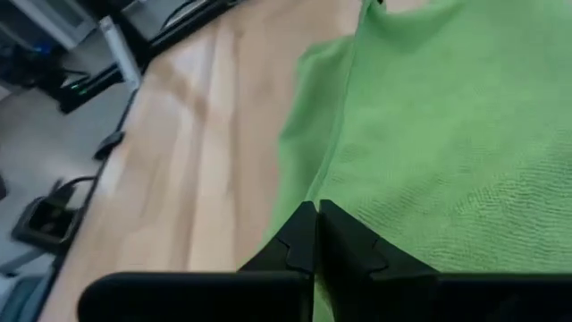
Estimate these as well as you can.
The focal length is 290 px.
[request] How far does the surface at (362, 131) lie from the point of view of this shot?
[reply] Looks like 21.3 cm.
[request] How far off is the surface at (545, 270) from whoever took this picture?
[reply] Its depth is about 12.2 cm.
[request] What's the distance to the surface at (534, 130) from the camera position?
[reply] 15.8 cm or so.
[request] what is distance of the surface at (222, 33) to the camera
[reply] 50.4 cm or so.
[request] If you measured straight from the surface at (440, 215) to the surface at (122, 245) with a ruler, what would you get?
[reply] I'd say 28.0 cm.
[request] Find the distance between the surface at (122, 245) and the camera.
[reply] Its depth is about 28.1 cm.
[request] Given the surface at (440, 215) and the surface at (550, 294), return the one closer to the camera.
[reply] The surface at (550, 294) is nearer.
